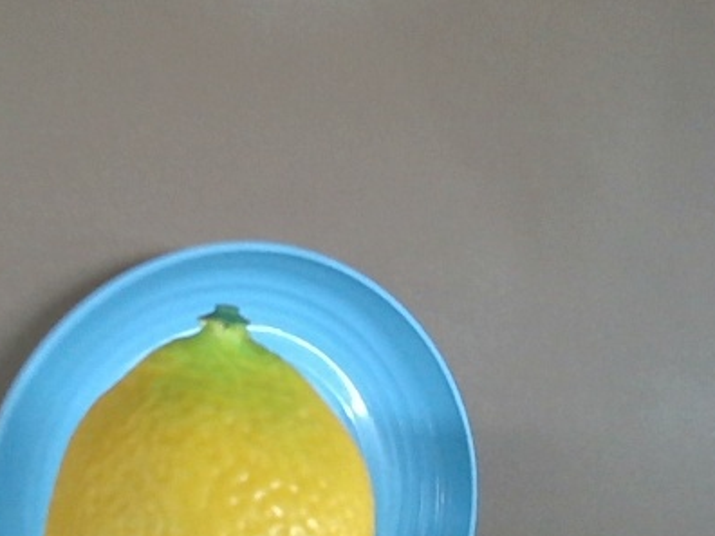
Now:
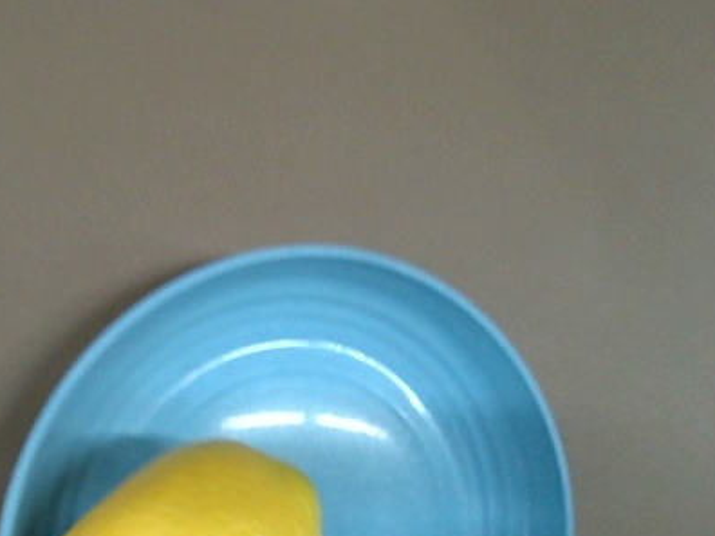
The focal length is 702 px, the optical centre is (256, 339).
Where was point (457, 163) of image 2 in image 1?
[389, 174]
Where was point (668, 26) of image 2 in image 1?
[580, 59]
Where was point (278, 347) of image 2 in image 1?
hidden
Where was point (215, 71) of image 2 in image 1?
[176, 85]
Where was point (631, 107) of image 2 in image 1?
[545, 129]
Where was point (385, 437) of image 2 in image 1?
hidden
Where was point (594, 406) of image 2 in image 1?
[505, 392]
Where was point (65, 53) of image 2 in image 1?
[43, 64]
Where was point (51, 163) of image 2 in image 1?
[28, 162]
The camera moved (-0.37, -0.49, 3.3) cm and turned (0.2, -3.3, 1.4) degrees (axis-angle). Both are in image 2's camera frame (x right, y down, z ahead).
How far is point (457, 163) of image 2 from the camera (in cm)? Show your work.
In image 1: (389, 174)
Lens distortion: small
Corrected for the turn = (389, 174) rotated by (-0.2, 3.3, -1.4) degrees = (427, 171)
Disparity in x = 427 - 457 = -30 px
Pixels from centre = 427 - 256 = 171 px
Depth = (focal length × move right - pixels from centre × move ahead) / disparity = (702 × (-0.37) - 171 × 3.3) / (-30) = (-259.74 - 564.3) / (-30) = -824.04 / (-30) = 27.5 cm
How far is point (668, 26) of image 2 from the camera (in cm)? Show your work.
In image 1: (580, 59)
Lens distortion: small
Corrected for the turn = (580, 59) rotated by (-0.2, 3.3, -1.4) degrees = (623, 45)
Disparity in x = 623 - 668 = -45 px
Pixels from centre = 623 - 256 = 367 px
Depth = (focal length × move right - pixels from centre × move ahead) / disparity = (702 × (-0.37) - 367 × 3.3) / (-45) = (-259.74 - 1211.1) / (-45) = -1470.84 / (-45) = 32.7 cm
